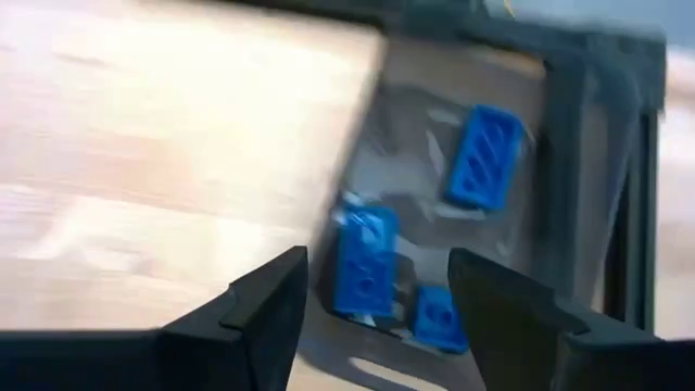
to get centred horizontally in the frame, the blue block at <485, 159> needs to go left.
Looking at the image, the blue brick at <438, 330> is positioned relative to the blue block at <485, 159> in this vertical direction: down.
